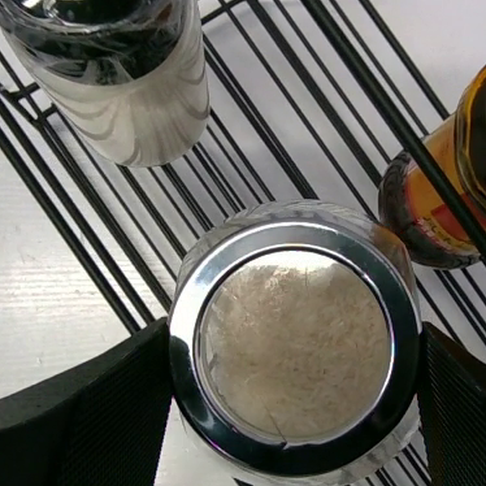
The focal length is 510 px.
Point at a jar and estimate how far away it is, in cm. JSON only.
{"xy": [295, 322], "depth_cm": 12.7}
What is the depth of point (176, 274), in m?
0.375
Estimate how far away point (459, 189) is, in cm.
16.4
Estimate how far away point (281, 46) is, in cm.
40.3
